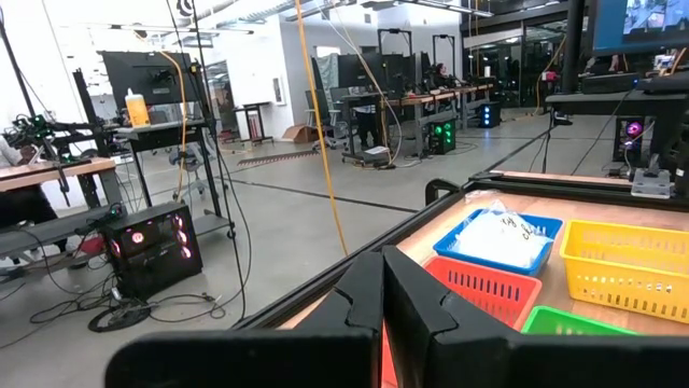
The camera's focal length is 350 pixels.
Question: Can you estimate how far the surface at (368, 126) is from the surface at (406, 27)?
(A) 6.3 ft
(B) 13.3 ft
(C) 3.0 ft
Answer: (A)

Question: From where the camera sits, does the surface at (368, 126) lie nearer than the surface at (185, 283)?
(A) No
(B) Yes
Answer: (A)

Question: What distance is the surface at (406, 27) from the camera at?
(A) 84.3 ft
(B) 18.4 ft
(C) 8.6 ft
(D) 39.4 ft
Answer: (B)

